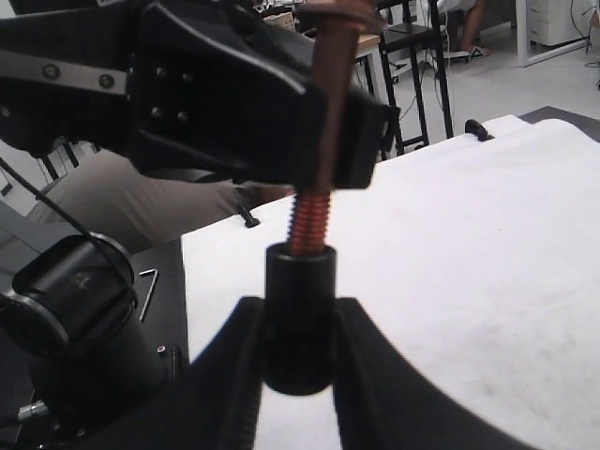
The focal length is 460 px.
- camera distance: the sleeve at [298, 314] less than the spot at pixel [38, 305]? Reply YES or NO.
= YES
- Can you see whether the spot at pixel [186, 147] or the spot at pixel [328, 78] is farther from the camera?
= spot at pixel [186, 147]
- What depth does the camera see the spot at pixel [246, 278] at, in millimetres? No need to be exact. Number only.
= 584
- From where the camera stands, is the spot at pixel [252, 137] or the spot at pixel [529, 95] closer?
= spot at pixel [252, 137]
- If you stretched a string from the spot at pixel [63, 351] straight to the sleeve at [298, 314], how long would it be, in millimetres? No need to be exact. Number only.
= 322
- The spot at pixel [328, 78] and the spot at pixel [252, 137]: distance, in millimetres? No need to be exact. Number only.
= 31
